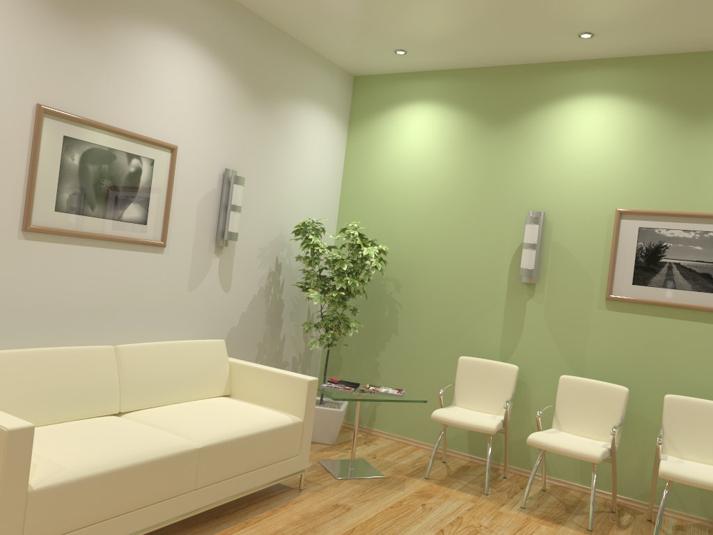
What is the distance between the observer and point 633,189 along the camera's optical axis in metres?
4.66

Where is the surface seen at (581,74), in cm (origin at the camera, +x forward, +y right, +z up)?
(491, 179, 154)

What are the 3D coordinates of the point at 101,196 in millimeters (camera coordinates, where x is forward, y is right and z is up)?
(3755, -1552, 434)

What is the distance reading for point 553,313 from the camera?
193 inches

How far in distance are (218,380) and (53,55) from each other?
222 centimetres

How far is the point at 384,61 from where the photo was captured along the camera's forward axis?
5.50 m

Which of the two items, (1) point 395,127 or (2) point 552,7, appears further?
(1) point 395,127

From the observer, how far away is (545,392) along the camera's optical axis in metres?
4.90

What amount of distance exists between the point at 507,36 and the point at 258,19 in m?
1.90

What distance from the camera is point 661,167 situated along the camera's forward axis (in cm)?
457

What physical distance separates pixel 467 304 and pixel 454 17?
2.28 metres

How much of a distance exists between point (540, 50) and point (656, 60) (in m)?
0.85

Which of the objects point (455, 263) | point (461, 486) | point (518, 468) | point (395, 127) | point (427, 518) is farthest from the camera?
point (395, 127)

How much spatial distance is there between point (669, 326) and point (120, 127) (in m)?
4.00

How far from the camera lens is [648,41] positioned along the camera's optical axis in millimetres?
4418

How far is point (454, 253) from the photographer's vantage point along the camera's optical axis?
5.37 m

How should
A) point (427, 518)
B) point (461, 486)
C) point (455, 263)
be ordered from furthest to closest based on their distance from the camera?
point (455, 263) → point (461, 486) → point (427, 518)

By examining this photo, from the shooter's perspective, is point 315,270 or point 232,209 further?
point 315,270

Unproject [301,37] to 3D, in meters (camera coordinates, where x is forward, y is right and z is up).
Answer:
(5.16, -0.46, 1.92)

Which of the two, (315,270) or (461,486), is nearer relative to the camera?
(461,486)

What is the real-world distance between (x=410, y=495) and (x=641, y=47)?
3.63 m

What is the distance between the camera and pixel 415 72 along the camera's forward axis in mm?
5672

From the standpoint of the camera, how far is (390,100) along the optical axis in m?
5.79
